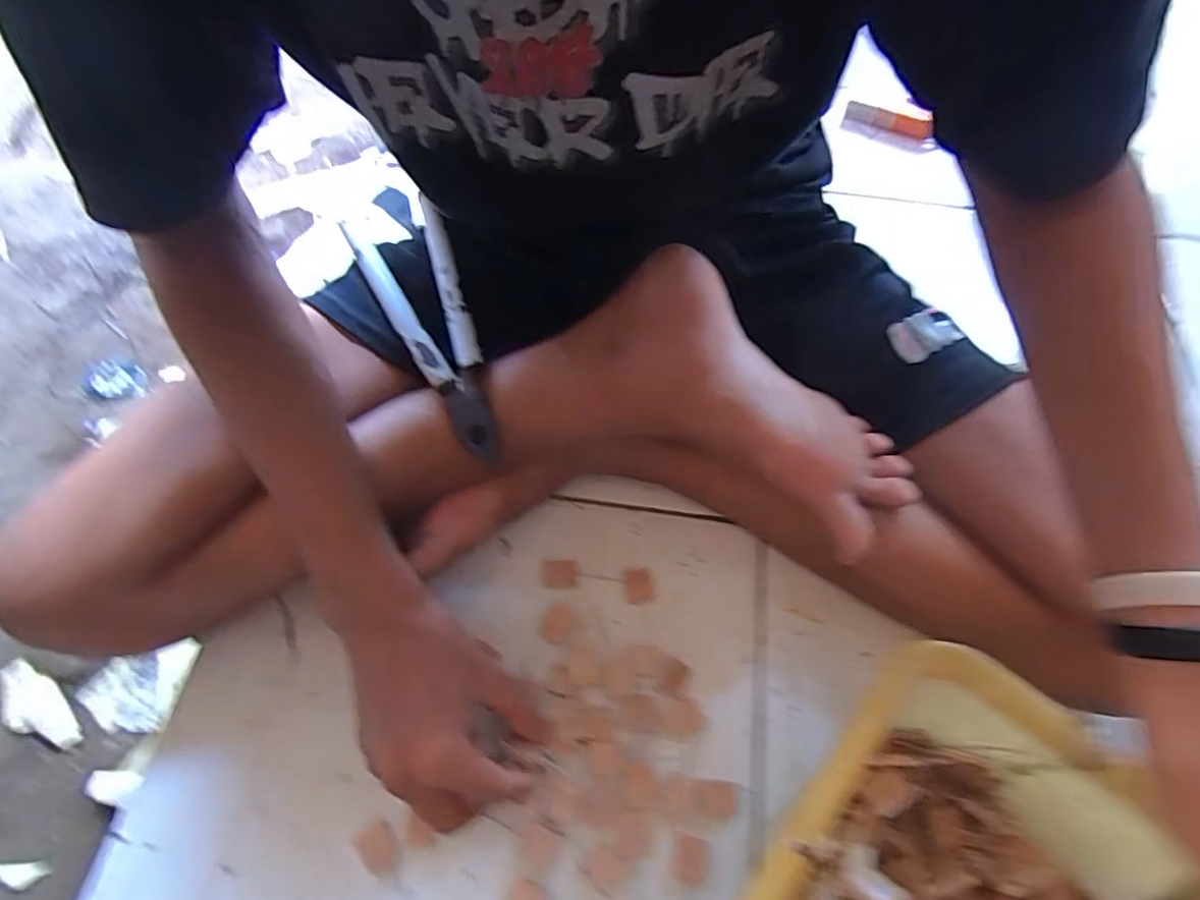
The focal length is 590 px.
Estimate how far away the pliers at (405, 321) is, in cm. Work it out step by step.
Opposite edges: (340, 220), (495, 463)
Actual span across the view ≈ 19.9 cm
Span in the image = √((495 - 340)² + (463 - 220)²) = 288 px
Distance from the camera = focal length × actual span / span in the image = 590 × 19.9 / 288 = 40.8 cm
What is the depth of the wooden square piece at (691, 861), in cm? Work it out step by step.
Opposite edges: (690, 835), (690, 887)
Actual span across the view ≈ 3.2 cm
Span in the image = 887 - 835 = 52 px
Distance from the camera = focal length × actual span / span in the image = 590 × 3.2 / 52 = 36.3 cm
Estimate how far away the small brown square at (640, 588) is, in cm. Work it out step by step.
Opposite edges: (638, 567), (638, 605)
Actual span across the view ≈ 2.8 cm
Span in the image = 605 - 567 = 38 px
Distance from the camera = focal length × actual span / span in the image = 590 × 2.8 / 38 = 43.5 cm
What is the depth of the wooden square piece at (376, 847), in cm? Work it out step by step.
Opposite edges: (367, 824), (391, 872)
Actual span across the view ≈ 3.3 cm
Span in the image = √((391 - 367)² + (872 - 824)²) = 54 px
Distance from the camera = focal length × actual span / span in the image = 590 × 3.3 / 54 = 36.1 cm
